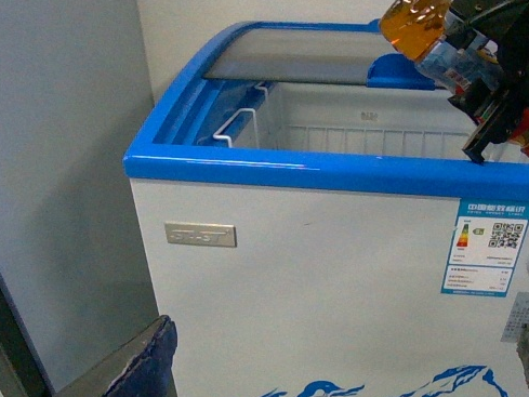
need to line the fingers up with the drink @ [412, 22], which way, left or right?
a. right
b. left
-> a
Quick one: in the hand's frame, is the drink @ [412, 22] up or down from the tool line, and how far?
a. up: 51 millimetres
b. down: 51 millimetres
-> a
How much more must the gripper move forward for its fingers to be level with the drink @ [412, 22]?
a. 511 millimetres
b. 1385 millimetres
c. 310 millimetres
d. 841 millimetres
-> c
